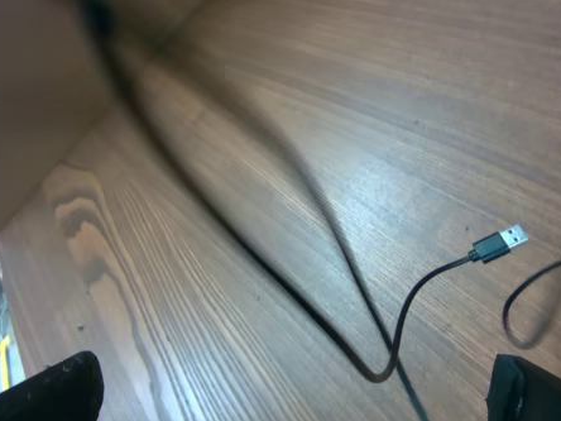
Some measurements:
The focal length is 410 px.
Under 6 inches from my fingertips to the USB plug?
no
